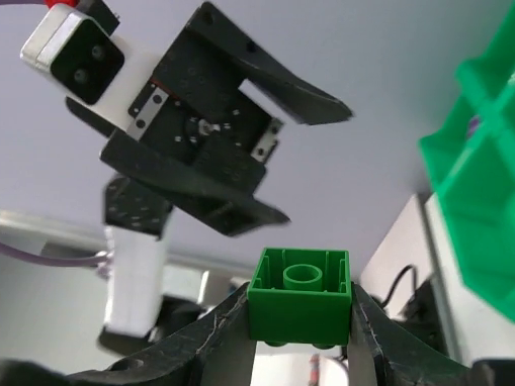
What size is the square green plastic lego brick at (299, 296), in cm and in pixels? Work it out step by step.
Real size ≈ 3.1 cm
Edge pixels: (248, 295), (351, 299)
Apparent size = √((351 - 248)² + (299 - 295)²) = 103 px
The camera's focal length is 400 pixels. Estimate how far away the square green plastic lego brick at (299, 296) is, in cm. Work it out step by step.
Distance = focal length × real size / apparent size = 400 × 3.1 / 103 = 12.0 cm
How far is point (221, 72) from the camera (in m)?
0.270
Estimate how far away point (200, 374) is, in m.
0.082
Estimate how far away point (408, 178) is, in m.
0.732
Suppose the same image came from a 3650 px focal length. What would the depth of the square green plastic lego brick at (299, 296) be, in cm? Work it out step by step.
Distance = focal length × real size / apparent size = 3650 × 3.1 / 103 = 109.9 cm
